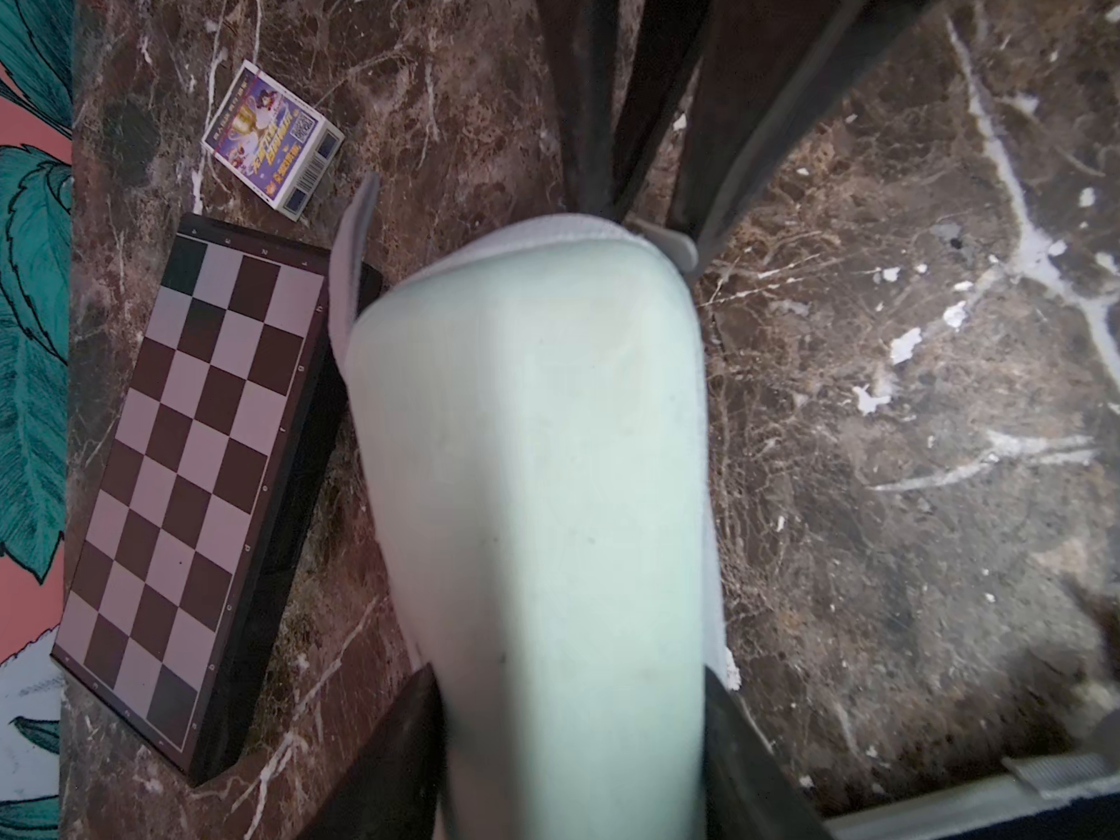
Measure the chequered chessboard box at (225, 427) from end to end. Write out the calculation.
True span ≈ 27.9 cm
Endpoints: (135, 730), (282, 240)
Span in pixels = √((282 − 135)² + (730 − 240)²) = 512 px
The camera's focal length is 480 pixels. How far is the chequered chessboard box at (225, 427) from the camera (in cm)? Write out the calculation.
Distance = focal length × true span / span in pixels = 480 × 27.9 / 512 = 26.2 cm
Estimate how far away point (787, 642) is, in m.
0.199
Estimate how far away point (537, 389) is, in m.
0.076
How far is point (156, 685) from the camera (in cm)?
27.5
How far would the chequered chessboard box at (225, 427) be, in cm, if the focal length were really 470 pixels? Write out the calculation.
Distance = focal length × true span / span in pixels = 470 × 27.9 / 512 = 25.6 cm
